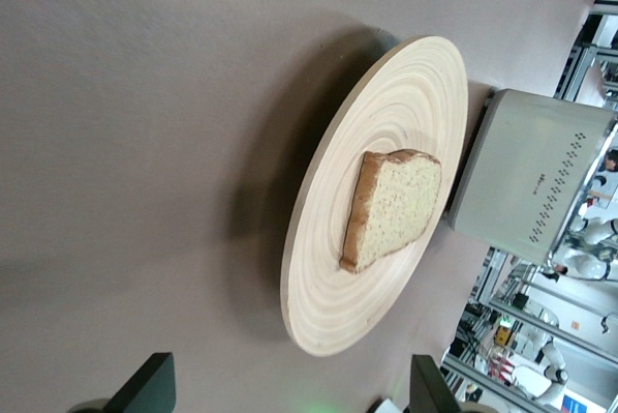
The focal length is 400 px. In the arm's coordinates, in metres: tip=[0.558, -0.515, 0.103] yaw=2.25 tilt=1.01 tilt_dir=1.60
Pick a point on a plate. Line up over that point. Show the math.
Plate: pixel (397, 109)
Spot straight below the gripper: (139, 267)
Offset right in the image ≈ 0.244 m
Offset up in the image ≈ 0.023 m
Image right, in the arm's axes = (cos(yaw), sin(yaw)) = (cos(2.25), sin(2.25)) = (-0.628, 0.778)
Image up, in the arm's axes = (-sin(yaw), cos(yaw)) = (-0.778, -0.628)
Move = offset right * image right + offset up * image up = 0.244 * (-0.628, 0.778) + 0.023 * (-0.778, -0.628) = (-0.171, 0.175) m
New position = tip + move = (0.558, -0.515) + (-0.171, 0.175) = (0.387, -0.340) m
Distance to move = sqrt((-0.171)^2 + 0.175^2) = 0.245 m
Lined up before the move (within 0.02 m)? 0.245 >= 0.02, so no
